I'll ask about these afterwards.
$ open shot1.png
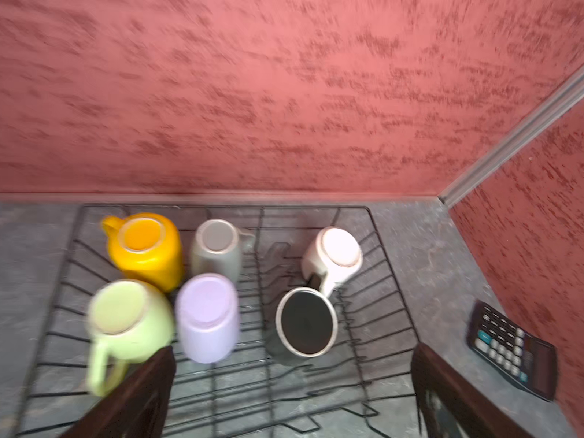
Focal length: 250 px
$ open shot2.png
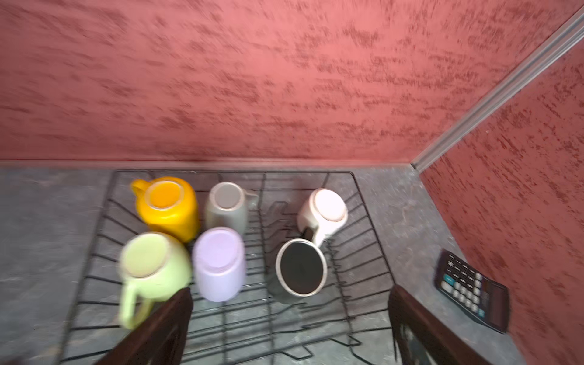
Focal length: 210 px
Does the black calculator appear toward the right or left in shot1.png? Right
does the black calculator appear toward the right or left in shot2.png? Right
